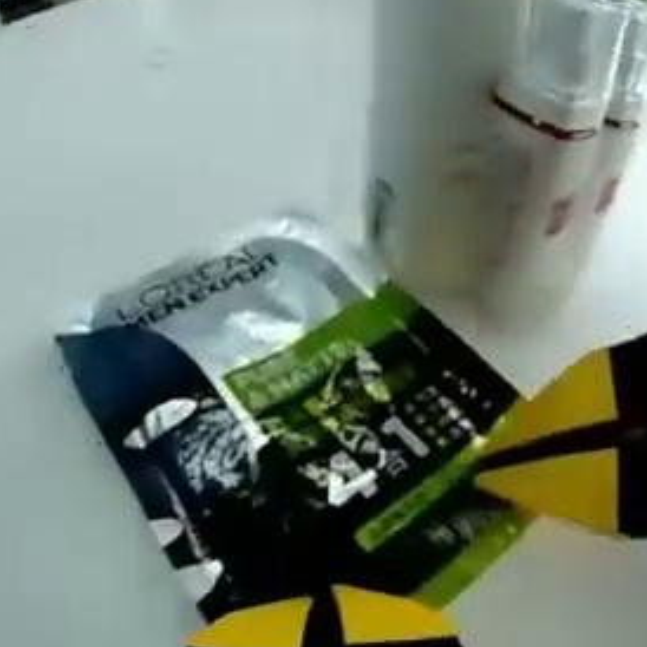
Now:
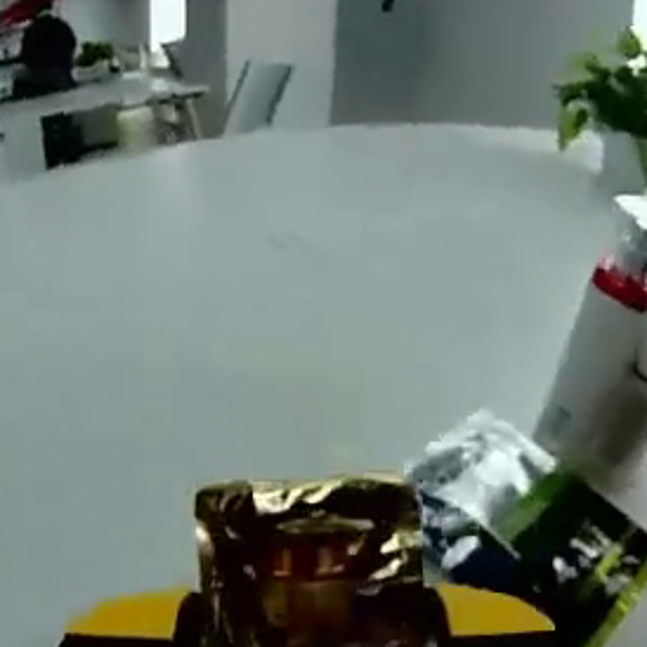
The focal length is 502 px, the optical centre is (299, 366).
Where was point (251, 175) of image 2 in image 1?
[157, 5]
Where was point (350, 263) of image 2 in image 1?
[211, 62]
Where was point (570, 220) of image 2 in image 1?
hidden
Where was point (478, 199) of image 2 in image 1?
hidden
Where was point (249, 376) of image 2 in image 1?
[21, 194]
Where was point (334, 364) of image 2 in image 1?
[120, 166]
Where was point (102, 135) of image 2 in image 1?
hidden
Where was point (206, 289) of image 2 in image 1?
[34, 113]
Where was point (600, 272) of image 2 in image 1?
out of view
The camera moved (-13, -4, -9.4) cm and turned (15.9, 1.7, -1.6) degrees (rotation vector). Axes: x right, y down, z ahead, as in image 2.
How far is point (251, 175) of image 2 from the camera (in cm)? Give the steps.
In image 1: (157, 5)
Lens distortion: too large to triangulate
Depth: about 75.8 cm
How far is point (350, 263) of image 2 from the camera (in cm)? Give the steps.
In image 1: (211, 62)
Lens distortion: too large to triangulate
Depth: about 49.9 cm
